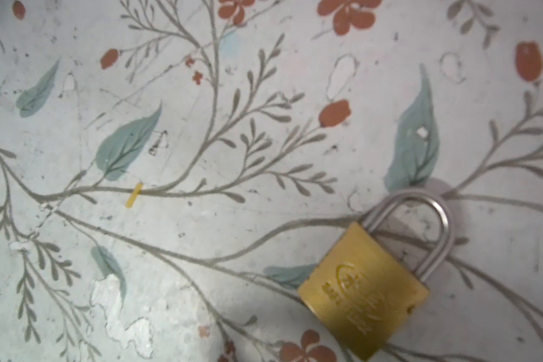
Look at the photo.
Question: Would a gripper entering from the left border of the photo reach the brass lock sooner than one entering from the right border? Format: JSON
Answer: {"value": "no"}

Question: Which half, bottom or top, does the brass lock occupy after the frame is given a three-quarter turn clockwise? Format: JSON
Answer: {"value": "top"}

